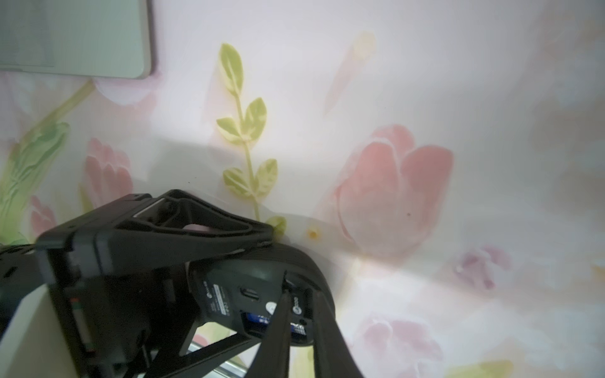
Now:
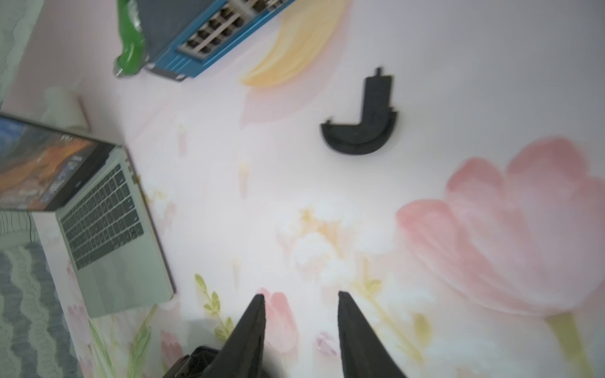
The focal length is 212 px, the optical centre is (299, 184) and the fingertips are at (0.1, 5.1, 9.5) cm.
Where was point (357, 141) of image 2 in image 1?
out of view
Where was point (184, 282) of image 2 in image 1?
[185, 57]
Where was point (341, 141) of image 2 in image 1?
out of view
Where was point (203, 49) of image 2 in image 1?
out of view
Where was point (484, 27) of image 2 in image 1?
out of view
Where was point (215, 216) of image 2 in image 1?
out of view
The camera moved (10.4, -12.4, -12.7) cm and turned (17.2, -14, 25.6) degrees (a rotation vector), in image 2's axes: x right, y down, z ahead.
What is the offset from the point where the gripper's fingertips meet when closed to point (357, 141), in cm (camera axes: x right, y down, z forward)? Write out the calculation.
In image 1: out of view, so can't triangulate
Estimated depth: about 16.1 cm
Right of the camera: about 4.4 cm
Down from the camera: about -3.1 cm
Offset = (right, down, depth) - fingertips = (4.4, -3.1, 16.1) - (0.1, 5.1, 9.5) = (4.3, -8.2, 6.6) cm
If I closed now, would that point be between the fingertips? no
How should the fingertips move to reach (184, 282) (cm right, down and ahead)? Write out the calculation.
In image 1: (185, 57)
Lens distortion: small, but non-square pixels can throw off triangulation
Estimated depth: about 28.7 cm
Right of the camera: about -15.6 cm
Down from the camera: about 12.4 cm
Offset = (right, down, depth) - fingertips = (-15.6, 12.4, 28.7) - (0.1, 5.1, 9.5) = (-15.7, 7.3, 19.2) cm
If I closed now, would that point be between the fingertips? no
